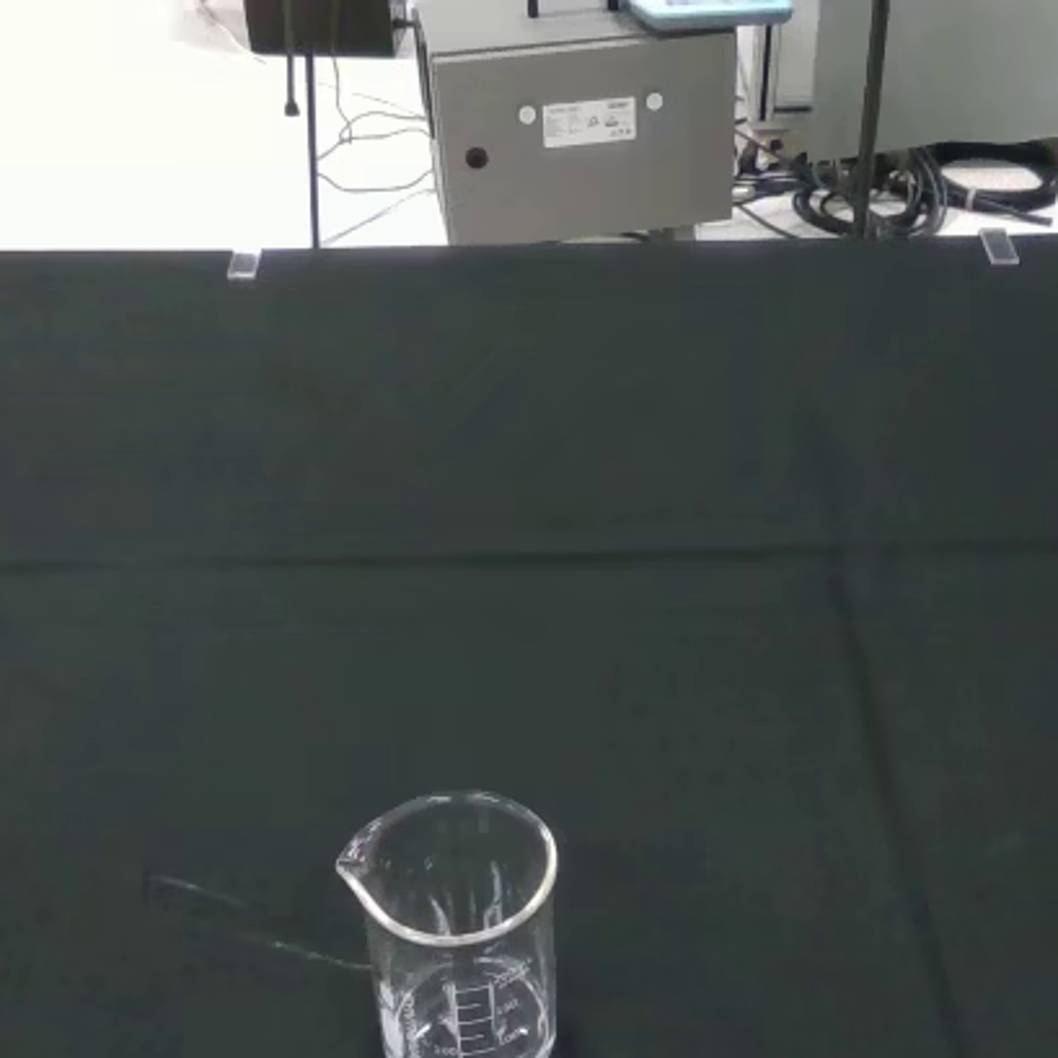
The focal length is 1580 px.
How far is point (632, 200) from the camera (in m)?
2.015
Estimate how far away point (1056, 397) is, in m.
0.922
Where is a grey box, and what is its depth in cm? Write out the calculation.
Position in the image: (575, 117)
Edges: (433, 121), (730, 121)
Size in the image = 730 − 433 = 297 px
Actual size ≈ 37.3 cm
Depth = focal length × actual size / size in the image = 1580 × 37.3 / 297 = 198.4 cm
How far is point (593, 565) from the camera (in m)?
0.802
